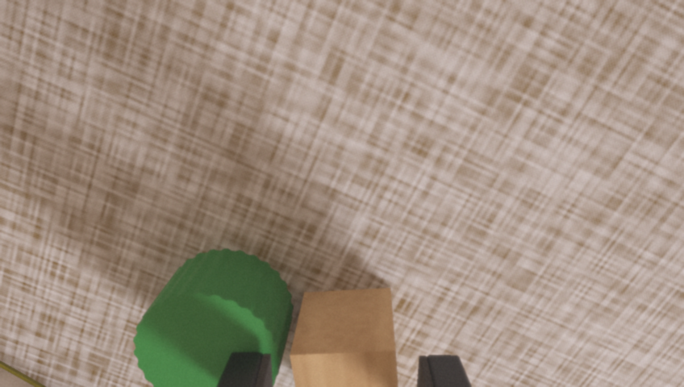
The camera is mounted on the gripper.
Estimate depth: the block near (345, 339). [cm] Leave out the unit.
12.1

Camera-to-cap near (213, 319) range? [cm] Leave out the unit.
12.0

Need depth of pixel (623, 358) from the camera. [cm] Leave out the unit.
14.7

From where the camera sits, does pixel (652, 116) lie nearer than pixel (77, 345)? Write 1 for yes and 0 for no.
1

